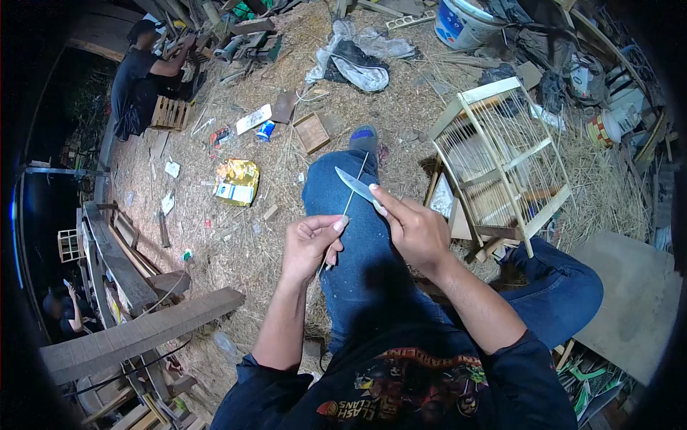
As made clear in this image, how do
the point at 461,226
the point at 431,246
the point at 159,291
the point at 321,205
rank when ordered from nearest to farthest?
the point at 431,246 < the point at 321,205 < the point at 461,226 < the point at 159,291

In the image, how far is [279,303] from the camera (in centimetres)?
32.6

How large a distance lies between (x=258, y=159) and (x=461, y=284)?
975 millimetres

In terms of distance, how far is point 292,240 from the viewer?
0.324 m

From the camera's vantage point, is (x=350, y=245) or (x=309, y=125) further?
(x=309, y=125)

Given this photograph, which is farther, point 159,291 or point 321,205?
point 159,291

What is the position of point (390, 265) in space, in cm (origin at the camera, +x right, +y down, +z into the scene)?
(7.3, 8.2, 40.3)

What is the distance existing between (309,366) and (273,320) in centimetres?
80.3

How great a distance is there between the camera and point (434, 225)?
0.304 m

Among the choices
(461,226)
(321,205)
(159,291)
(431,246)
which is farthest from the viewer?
(159,291)

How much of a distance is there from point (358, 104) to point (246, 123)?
57.9cm

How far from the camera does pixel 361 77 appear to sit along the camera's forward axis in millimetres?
782

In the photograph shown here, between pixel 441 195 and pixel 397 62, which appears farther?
pixel 397 62

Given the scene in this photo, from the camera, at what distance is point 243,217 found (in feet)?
3.170

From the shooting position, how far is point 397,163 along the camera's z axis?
0.830 metres

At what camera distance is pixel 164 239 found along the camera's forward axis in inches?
42.35

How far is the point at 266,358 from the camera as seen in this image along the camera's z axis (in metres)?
0.318

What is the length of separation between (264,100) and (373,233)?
945mm

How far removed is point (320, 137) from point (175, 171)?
1.052m

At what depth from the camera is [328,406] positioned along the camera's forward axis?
0.204 metres

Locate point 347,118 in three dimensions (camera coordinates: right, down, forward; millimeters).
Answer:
(-19, -430, 853)

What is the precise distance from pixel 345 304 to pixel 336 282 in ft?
0.183

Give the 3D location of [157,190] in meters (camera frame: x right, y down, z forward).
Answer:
(-1.431, -0.229, 1.141)
